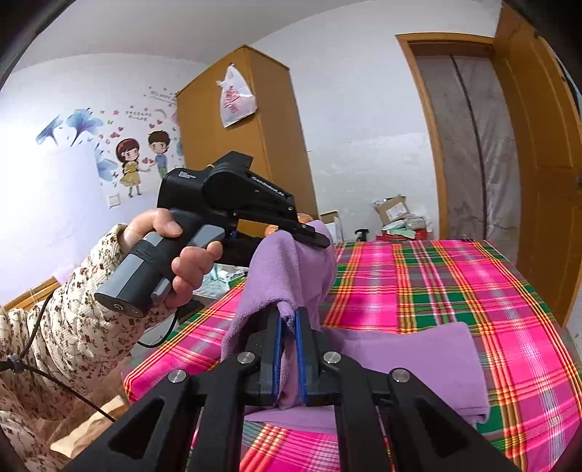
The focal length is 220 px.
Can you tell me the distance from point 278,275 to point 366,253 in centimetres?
58.2

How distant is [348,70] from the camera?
120.8 cm

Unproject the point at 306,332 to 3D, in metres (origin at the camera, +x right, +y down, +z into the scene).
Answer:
(0.008, 0.035, 0.097)

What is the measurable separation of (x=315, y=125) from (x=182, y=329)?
1668 mm

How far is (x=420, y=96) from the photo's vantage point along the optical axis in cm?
103.3

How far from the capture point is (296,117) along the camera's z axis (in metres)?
1.509

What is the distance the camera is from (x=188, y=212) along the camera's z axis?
183 mm

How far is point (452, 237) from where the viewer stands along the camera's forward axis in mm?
1480

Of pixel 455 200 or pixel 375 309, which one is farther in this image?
pixel 455 200

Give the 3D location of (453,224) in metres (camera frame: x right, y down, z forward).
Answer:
(1.335, -0.247, 1.443)

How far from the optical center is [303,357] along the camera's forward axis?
8.1 cm

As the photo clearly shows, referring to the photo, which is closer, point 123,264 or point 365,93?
point 123,264

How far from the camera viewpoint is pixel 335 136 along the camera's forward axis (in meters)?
1.489

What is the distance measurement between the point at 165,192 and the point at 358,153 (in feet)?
5.188

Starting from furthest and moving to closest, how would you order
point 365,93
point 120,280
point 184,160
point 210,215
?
point 184,160
point 365,93
point 210,215
point 120,280

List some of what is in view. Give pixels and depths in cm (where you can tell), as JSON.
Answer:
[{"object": "plaid bed", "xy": [455, 283], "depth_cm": 38.4}, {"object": "purple garment", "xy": [407, 367]}]

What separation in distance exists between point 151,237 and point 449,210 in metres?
1.918

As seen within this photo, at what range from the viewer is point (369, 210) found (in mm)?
1576
